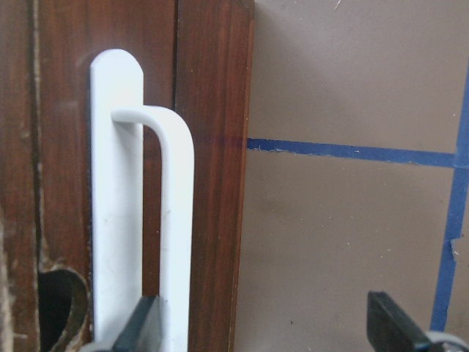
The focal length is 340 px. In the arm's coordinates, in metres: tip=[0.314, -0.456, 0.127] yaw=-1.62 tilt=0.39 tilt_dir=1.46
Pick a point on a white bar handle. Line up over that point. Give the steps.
White bar handle: pixel (116, 72)
Spot straight below the gripper: (311, 235)
Gap right in the picture: about -0.045 m
Gap up in the picture: about 0.102 m
Picture right, in the arm's axes = (cos(yaw), sin(yaw)) = (cos(-1.62), sin(-1.62)) = (-0.049, -0.999)
Picture up, in the arm's axes = (-sin(yaw), cos(yaw)) = (0.999, -0.049)
Move = gap right * picture right + gap up * picture up = -0.045 * (-0.049, -0.999) + 0.102 * (0.999, -0.049) = (0.104, 0.040) m
Goal = tip + move = (0.314, -0.456) + (0.104, 0.040) = (0.418, -0.416) m
Length of the move = sqrt(0.104^2 + 0.040^2) = 0.111 m
Already lined up (within 0.02 m)? 0.111 >= 0.02, so no
